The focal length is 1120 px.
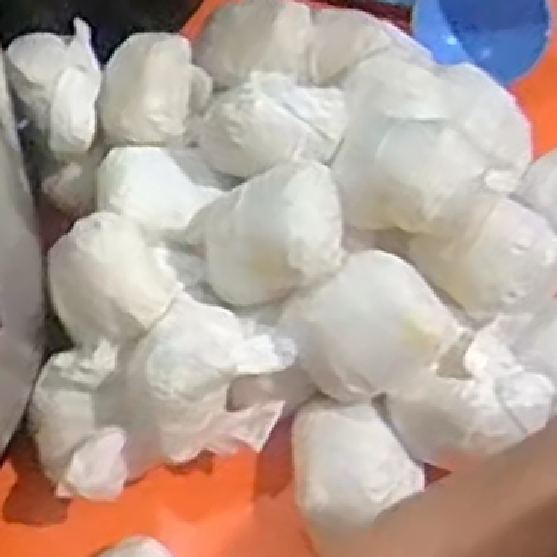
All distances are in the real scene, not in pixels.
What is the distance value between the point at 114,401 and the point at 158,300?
0.07 meters

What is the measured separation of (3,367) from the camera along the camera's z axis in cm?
65.1

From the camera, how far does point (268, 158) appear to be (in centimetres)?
67.2

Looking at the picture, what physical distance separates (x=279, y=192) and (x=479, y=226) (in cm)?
12.0

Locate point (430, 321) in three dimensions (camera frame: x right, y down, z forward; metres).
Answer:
(0.086, 0.024, 0.652)

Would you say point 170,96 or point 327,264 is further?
point 170,96

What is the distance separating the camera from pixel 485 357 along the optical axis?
666 millimetres

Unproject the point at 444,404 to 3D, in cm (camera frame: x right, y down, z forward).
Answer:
(9.1, 7.0, 64.1)

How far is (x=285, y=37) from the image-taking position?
29.30 inches

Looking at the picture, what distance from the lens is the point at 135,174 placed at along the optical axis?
0.70 meters

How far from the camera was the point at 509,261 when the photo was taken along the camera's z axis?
0.68 metres

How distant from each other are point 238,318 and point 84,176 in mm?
155

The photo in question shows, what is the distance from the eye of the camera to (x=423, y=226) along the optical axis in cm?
66.7

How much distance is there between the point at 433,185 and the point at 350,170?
0.05m

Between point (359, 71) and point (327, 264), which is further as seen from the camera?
point (359, 71)

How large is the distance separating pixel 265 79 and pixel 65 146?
13.4cm

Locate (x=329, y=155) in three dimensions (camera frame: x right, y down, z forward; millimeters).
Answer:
(31, -75, 680)

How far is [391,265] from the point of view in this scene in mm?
670

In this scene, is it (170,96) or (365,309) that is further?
(170,96)

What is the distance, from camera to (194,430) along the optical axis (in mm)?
645
